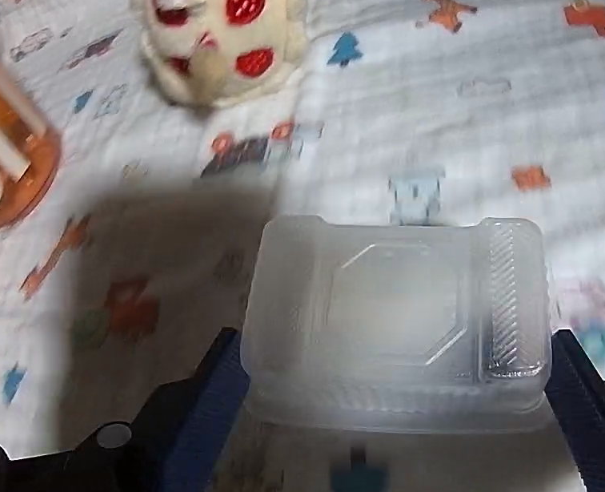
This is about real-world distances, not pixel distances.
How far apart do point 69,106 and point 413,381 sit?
0.29 meters

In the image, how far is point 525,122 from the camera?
16.8 centimetres

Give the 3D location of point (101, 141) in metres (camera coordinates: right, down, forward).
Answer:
(-0.114, -0.055, 0.255)

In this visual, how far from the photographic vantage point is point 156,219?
20.8 cm

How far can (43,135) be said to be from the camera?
24.7cm

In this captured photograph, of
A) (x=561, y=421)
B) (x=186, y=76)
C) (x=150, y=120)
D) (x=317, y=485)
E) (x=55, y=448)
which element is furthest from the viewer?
(x=150, y=120)

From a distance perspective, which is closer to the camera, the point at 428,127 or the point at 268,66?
the point at 428,127

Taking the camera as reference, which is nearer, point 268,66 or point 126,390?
point 126,390

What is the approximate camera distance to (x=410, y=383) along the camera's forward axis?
0.345ft

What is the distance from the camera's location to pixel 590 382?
8.2 centimetres

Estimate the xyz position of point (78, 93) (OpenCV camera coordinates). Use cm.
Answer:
(-15.4, -9.7, 29.6)

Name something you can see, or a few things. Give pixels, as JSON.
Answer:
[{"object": "clear plastic box", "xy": [401, 324]}]

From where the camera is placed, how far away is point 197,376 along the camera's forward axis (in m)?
0.10

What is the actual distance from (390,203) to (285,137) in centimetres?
6.0

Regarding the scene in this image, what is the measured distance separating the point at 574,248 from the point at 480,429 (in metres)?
0.07

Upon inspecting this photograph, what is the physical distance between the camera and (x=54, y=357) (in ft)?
0.63

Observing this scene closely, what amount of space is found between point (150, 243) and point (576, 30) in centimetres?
21.1

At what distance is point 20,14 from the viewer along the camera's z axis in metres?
0.37
